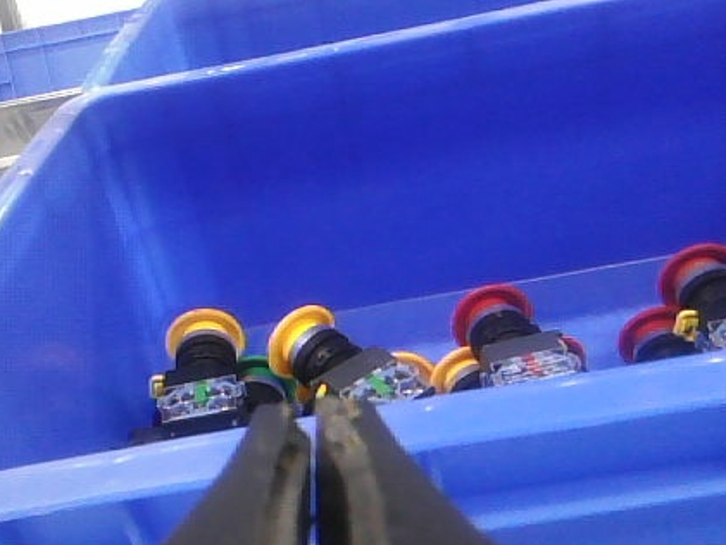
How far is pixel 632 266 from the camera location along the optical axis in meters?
0.513

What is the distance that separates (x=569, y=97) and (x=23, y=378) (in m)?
0.314

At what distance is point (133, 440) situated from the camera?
0.384 m

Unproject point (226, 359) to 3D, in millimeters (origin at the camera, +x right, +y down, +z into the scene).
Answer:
(-64, 41, 395)

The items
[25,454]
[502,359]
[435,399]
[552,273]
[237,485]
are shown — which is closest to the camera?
[237,485]

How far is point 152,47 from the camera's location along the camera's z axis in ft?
2.097

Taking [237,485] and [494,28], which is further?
[494,28]

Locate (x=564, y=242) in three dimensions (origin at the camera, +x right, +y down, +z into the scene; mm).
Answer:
(118, -18, 505)

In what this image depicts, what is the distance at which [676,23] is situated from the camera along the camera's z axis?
449 mm

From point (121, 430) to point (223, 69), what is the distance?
19.3 cm

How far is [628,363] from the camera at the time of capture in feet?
1.410

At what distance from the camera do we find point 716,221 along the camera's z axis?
0.508 m

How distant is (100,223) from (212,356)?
3.77 inches

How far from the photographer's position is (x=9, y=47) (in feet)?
4.740

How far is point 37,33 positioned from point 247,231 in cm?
114.8

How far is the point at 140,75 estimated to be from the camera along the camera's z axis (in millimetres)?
580

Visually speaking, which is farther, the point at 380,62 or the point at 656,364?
the point at 380,62

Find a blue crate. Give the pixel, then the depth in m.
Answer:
(582,392), 0.173 m
